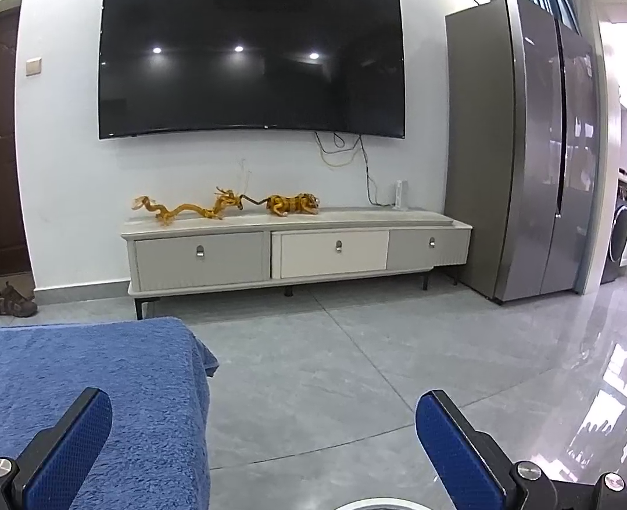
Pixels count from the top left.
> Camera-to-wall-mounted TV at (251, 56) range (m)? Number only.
1.50
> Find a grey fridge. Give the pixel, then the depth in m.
(525, 149), 1.55 m
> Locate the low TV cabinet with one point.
(298, 253)
